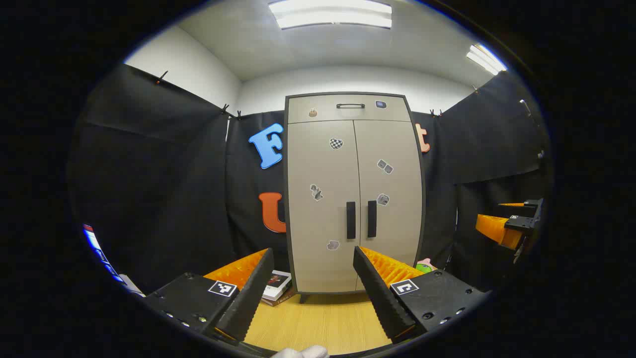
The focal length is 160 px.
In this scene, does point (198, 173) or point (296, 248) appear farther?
point (198, 173)

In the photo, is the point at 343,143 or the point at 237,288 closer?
the point at 237,288

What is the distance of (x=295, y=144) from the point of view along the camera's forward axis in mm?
547

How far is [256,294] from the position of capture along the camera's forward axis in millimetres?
82

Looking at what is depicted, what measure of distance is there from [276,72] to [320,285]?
2407mm

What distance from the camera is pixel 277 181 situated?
1002 millimetres

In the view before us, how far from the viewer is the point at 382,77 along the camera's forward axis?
4.483 feet

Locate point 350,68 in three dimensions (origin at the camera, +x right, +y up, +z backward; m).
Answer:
(0.416, 1.546, -1.440)

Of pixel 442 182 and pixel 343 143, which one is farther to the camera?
pixel 442 182

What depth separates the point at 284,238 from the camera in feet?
3.148

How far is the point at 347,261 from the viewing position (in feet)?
1.642

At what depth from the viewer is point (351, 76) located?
1427 mm

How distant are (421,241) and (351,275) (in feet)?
0.998

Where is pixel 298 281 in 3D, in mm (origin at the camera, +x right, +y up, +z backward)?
(-68, -448, -508)

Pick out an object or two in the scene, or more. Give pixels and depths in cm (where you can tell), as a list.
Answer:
- wooden floor [318, 322]
- tall beige shoe cabinet [353, 198]: 51.7 cm
- black handle [350, 106]: 54.7 cm

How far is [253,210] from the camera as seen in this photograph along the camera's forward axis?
0.985 m

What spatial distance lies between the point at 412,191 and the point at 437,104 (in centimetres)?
171.8

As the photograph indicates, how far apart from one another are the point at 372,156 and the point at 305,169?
237mm
